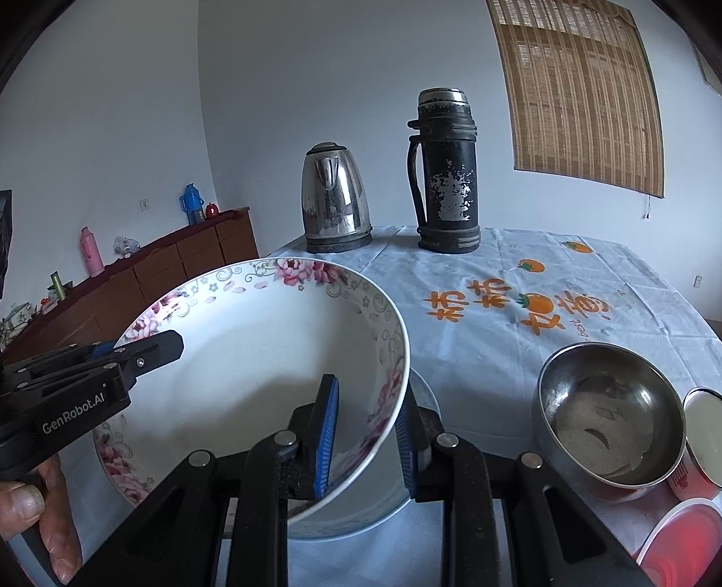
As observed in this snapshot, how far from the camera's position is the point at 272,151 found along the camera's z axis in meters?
2.006

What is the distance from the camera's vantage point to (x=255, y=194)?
226.4 centimetres

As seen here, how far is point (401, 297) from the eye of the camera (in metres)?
0.393

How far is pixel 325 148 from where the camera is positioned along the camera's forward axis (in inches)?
22.10

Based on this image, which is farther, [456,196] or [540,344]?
[456,196]

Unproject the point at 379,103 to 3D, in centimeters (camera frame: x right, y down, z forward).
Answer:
(12.1, -124.7, 155.3)

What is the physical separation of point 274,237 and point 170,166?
1.235m

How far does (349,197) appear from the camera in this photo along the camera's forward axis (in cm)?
60.5

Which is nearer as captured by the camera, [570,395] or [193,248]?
[570,395]

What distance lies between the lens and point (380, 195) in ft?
6.136

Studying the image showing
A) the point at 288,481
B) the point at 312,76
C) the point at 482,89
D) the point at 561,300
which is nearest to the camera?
the point at 288,481

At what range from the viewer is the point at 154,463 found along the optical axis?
94 mm

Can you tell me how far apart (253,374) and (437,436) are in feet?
0.386

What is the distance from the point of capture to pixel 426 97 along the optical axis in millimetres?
434

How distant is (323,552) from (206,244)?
2.281 m

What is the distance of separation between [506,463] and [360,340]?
0.098m

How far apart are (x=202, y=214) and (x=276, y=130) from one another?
95.9 centimetres

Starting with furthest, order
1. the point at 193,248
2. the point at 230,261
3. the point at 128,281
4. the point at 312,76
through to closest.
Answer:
the point at 230,261 → the point at 193,248 → the point at 312,76 → the point at 128,281

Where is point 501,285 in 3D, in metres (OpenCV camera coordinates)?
(0.213, -0.015, 0.393)

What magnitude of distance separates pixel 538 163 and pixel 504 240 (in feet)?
4.251

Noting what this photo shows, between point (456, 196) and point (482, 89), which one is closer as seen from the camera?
point (456, 196)

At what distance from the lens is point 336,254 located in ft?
1.996

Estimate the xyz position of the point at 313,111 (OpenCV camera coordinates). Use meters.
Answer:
(-0.339, -1.325, 1.731)
